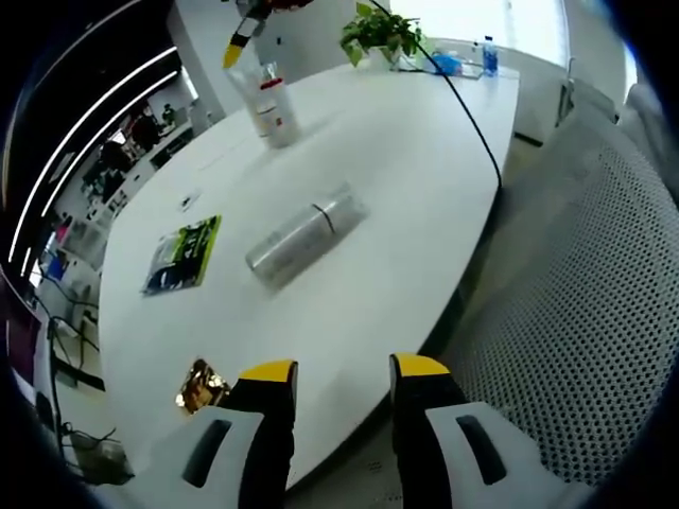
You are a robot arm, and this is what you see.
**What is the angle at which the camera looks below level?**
52°.

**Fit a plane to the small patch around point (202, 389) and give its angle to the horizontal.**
0°.

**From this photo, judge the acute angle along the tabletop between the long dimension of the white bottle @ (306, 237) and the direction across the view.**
39°.

